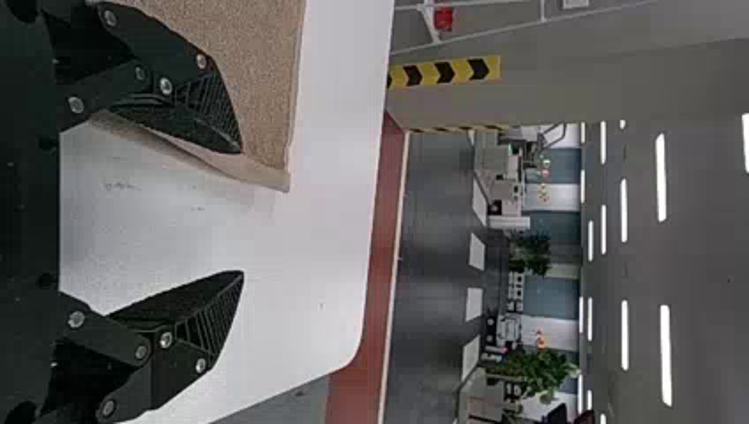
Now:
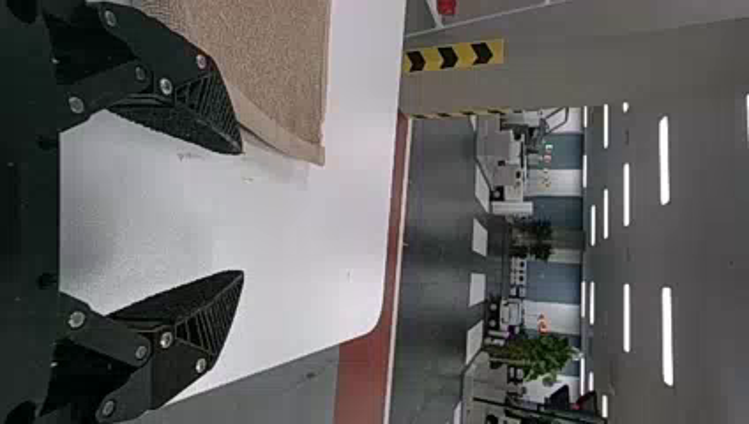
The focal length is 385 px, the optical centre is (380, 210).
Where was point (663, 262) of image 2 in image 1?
[662, 279]
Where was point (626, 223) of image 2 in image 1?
[624, 239]
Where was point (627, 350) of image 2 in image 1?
[626, 368]
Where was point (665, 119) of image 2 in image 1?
[661, 136]
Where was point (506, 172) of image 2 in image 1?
[503, 186]
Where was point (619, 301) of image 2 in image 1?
[617, 317]
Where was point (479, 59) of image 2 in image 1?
[476, 74]
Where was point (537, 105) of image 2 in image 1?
[536, 121]
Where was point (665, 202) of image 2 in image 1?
[662, 219]
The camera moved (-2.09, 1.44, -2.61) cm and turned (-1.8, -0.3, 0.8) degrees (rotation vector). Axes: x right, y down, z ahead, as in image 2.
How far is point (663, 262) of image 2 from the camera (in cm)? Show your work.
Match in image 1: (662, 279)
Lens distortion: small
With the camera's turn undone = (662, 279) rotated by (1.8, 0.3, -0.8) degrees = (665, 263)
Parallax in x = 665 − 663 = 2 px, too small to triangulate
Estimated depth ≈ 549.0 cm
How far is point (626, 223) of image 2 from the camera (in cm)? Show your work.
Match in image 1: (624, 239)
Lens distortion: small
With the camera's turn undone = (624, 239) rotated by (1.8, 0.3, -0.8) degrees = (627, 224)
Parallax in x = 627 − 626 = 1 px, too small to triangulate
Estimated depth ≈ 778.7 cm
